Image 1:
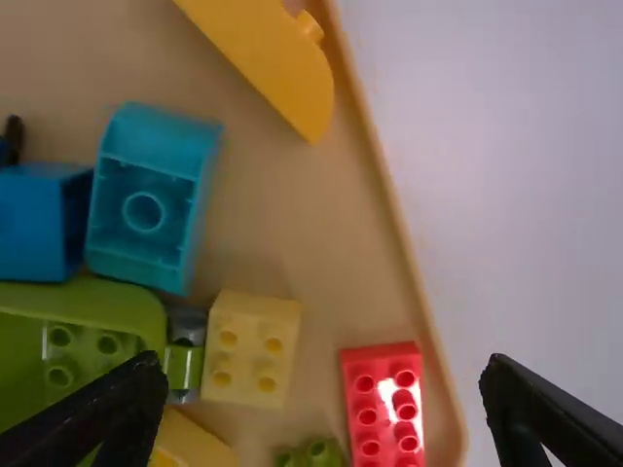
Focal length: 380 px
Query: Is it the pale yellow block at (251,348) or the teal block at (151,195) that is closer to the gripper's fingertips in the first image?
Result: the pale yellow block
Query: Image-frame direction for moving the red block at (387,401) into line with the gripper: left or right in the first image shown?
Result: left
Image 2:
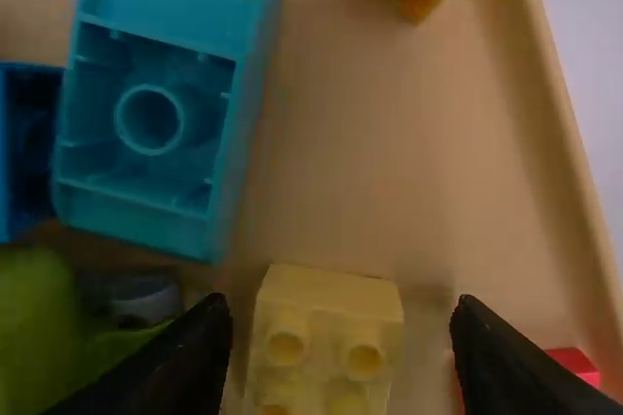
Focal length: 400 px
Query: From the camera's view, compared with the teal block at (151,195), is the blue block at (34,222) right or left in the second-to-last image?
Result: left
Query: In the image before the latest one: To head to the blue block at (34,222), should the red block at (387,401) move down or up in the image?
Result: up
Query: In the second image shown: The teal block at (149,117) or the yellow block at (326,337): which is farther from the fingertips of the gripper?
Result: the teal block
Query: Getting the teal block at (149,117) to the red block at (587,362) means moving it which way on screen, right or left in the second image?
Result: right
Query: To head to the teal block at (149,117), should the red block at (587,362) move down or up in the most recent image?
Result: up
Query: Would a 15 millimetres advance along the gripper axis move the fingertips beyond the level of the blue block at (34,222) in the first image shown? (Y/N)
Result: N
